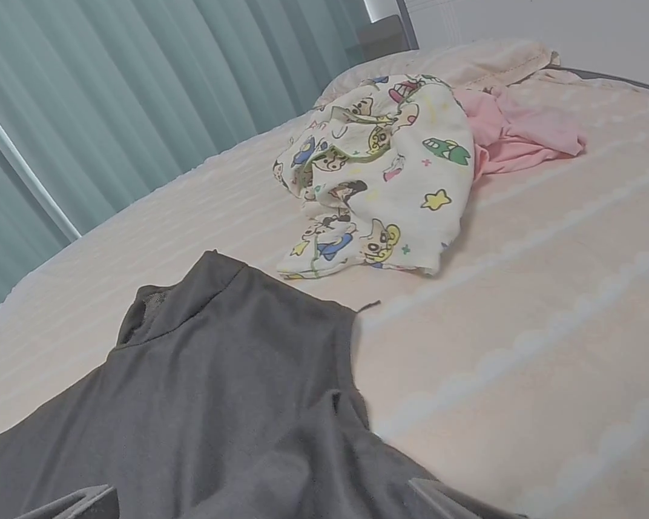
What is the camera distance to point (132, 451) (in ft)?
0.56

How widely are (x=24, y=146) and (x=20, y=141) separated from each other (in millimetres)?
36

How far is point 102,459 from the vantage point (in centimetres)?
16.9

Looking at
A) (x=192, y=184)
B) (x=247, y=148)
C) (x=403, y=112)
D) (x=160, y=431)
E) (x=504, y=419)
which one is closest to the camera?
(x=504, y=419)

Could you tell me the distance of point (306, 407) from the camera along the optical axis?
17.0cm

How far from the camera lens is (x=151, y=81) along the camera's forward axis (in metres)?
1.22

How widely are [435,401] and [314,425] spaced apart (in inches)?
2.84

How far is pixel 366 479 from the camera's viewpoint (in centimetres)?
12.4

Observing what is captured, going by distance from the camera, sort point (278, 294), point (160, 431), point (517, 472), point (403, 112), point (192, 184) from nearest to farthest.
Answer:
1. point (517, 472)
2. point (160, 431)
3. point (278, 294)
4. point (403, 112)
5. point (192, 184)

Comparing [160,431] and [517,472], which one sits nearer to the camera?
[517,472]

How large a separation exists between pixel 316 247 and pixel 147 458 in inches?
9.10

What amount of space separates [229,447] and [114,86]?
5.259 feet

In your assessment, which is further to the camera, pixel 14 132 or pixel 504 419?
pixel 14 132

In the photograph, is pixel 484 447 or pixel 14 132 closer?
pixel 484 447

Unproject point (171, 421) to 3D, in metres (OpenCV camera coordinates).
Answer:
(-0.109, 0.116, 0.189)

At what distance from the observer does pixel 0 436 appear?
20.5cm

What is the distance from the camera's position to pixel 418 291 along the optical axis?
0.24m

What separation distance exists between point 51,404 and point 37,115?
61.07 inches

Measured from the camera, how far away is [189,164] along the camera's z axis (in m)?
1.43

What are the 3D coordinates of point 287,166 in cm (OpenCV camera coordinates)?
(-4.9, -13.4, 45.6)

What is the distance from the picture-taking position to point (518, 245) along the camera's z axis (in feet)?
0.83

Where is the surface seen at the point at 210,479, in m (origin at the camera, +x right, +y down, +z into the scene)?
(-0.063, 0.129, 0.147)

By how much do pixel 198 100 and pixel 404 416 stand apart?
155.4 centimetres
